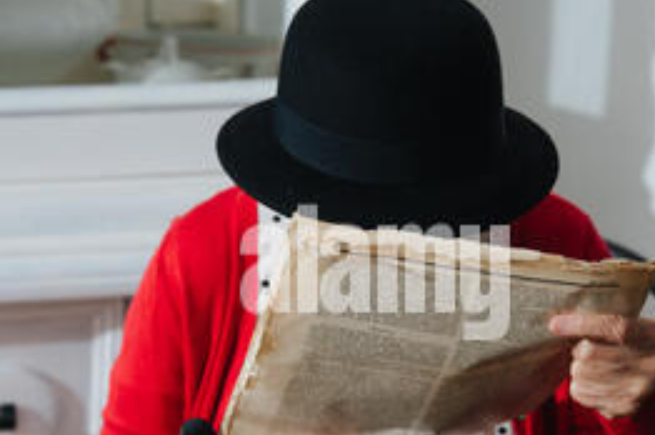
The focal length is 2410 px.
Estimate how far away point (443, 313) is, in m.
1.930
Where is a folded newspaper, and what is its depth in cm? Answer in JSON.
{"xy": [411, 336], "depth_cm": 194.0}
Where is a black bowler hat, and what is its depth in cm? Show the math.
Position in the image: (391, 116)
Endpoints: (233, 116), (553, 143)
Span in pixels = sqrt((553 - 233)^2 + (143 - 116)^2) = 321 px
Physical span ≈ 27.2 cm
Distance from the camera = focal length * physical span / span in pixels = 2410 * 27.2 / 321 = 204.2 cm
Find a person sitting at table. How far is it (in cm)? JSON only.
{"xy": [373, 168], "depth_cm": 202.5}
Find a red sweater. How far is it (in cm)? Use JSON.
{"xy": [218, 333], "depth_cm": 223.1}
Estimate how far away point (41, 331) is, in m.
2.812
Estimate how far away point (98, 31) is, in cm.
287.9
